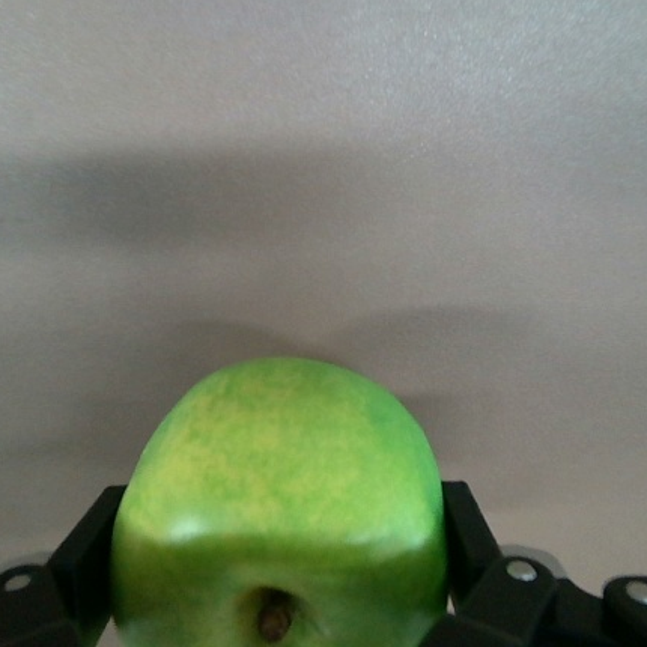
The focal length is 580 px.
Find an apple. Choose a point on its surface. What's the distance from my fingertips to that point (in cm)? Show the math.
Where the fingertips would meet: pixel (286, 500), depth ≈ 16.4 cm
Apple: pixel (280, 518), depth ≈ 10.8 cm
Forward = object depth - fingertip depth = 10.8 - 16.4 = -5.6 cm
Right of the fingertips ≈ 0.2 cm
Down from the fingertips ≈ -1.7 cm
Straight-line distance = √(forward² + right² + down²) = √((-5.6)² + 0.2² + (-1.7)²) = 5.9 cm
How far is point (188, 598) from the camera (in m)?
0.110
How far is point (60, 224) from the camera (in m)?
0.193
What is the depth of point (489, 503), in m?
0.218
